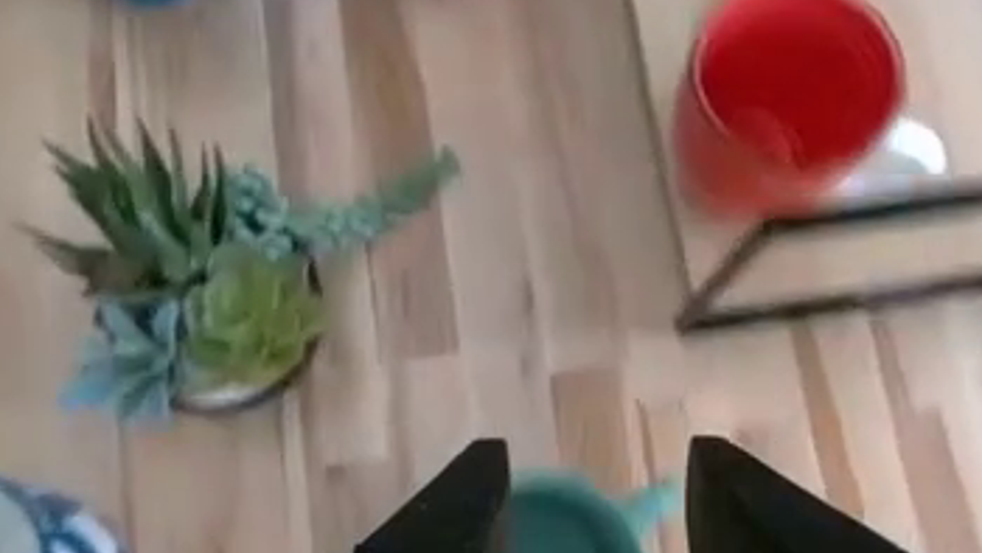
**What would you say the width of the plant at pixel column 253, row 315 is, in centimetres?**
6.2 cm.

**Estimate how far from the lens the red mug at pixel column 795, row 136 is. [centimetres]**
43.0 cm.

